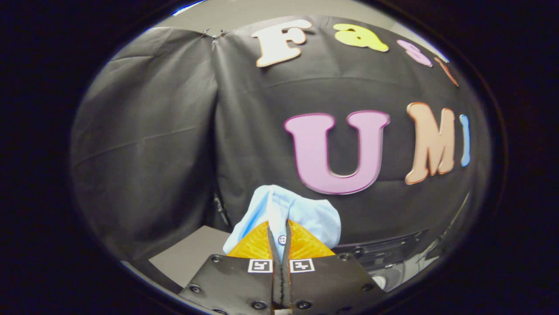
**Would you say the spot at pixel (256,182) or the spot at pixel (288,95) is farther from the camera? Reply in plain English.**
The farther one is the spot at pixel (256,182).

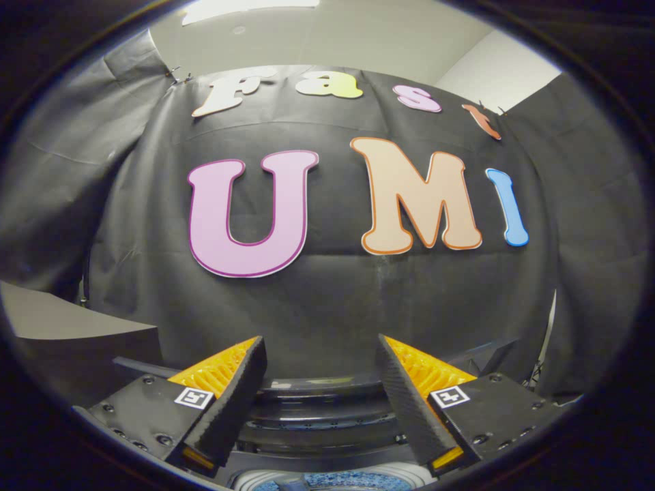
**Would you say the spot at pixel (419,217) or the spot at pixel (490,155) is farther from the camera? Reply in plain English.**
The farther one is the spot at pixel (490,155).

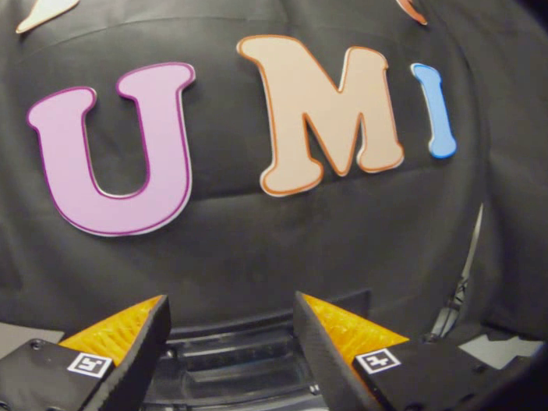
**Would you say the spot at pixel (322,141) or the spot at pixel (120,202) is farther from the camera? Reply in plain English.**
The farther one is the spot at pixel (322,141).

